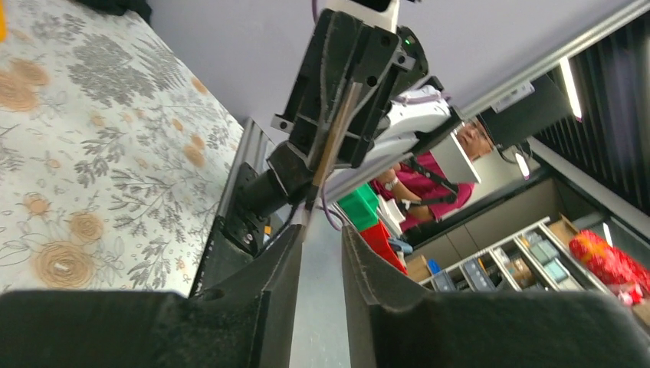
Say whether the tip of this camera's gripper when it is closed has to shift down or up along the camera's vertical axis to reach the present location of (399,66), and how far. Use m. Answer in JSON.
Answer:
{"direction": "up", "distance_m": 0.111}

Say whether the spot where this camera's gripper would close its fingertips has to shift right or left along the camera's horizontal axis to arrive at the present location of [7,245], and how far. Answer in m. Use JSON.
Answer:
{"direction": "left", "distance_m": 0.218}

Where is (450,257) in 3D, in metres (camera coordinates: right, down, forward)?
(1.721, 0.969, 4.571)

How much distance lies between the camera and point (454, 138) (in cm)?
105.0

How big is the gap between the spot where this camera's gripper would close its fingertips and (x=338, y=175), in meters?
0.69

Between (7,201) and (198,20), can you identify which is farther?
(198,20)

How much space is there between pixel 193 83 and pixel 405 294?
0.65 m

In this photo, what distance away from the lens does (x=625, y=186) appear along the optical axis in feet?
11.05

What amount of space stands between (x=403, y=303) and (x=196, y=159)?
0.47m

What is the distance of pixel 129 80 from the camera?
45.2 cm

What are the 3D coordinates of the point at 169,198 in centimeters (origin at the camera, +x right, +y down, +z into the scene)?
(-18.7, 1.4, 39.1)

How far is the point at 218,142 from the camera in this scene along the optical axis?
575 millimetres

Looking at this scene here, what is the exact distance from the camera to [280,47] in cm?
70.5

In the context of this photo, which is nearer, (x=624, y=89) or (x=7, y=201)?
(x=7, y=201)

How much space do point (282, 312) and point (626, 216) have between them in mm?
4494

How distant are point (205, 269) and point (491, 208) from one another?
16.145 feet

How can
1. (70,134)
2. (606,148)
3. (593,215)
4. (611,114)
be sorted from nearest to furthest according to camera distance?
(70,134) → (611,114) → (606,148) → (593,215)

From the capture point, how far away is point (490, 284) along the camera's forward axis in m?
3.71

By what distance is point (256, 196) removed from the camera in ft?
1.66

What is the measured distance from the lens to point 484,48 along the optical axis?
0.75 m

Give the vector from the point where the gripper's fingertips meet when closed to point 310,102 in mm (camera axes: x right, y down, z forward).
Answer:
(-10, -82, 94)

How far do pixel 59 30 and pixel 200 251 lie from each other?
31.2 cm

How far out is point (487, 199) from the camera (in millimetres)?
4733

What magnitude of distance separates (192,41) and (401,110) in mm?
485

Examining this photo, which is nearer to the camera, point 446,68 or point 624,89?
point 446,68

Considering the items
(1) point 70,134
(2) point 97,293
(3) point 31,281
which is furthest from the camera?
(1) point 70,134

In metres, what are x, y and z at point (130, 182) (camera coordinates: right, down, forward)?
(-0.211, -0.006, 0.352)
